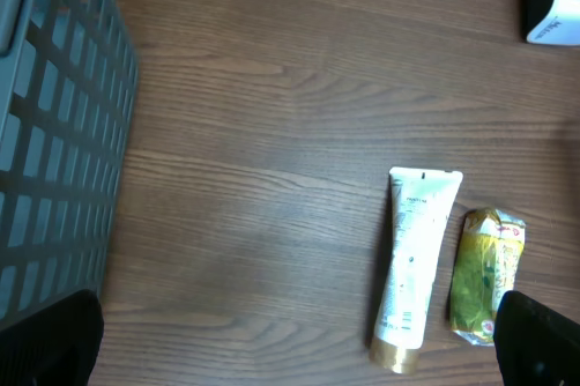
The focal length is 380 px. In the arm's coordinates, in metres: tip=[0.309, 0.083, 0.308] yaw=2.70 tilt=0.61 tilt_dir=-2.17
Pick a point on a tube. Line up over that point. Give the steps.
Tube: at (423, 187)
Going straight down, the gripper lands at: (258, 251)
Error right in the image ≈ 0.172 m
Error up in the image ≈ 0.069 m
Image right, in the arm's axes = (cos(yaw), sin(yaw)) = (cos(2.70), sin(2.70)) = (-0.904, 0.427)
Image up, in the arm's axes = (-sin(yaw), cos(yaw)) = (-0.427, -0.904)
Move = error right × image right + error up × image up = 0.172 × (-0.904, 0.427) + 0.069 × (-0.427, -0.904) = (-0.185, 0.011) m
Goal = tip + move = (0.309, 0.083) + (-0.185, 0.011) = (0.124, 0.094) m
Length of the move = √((-0.185)² + 0.011²) = 0.185 m
Already lined up (within 0.02 m)? 0.185 ≥ 0.02, so no
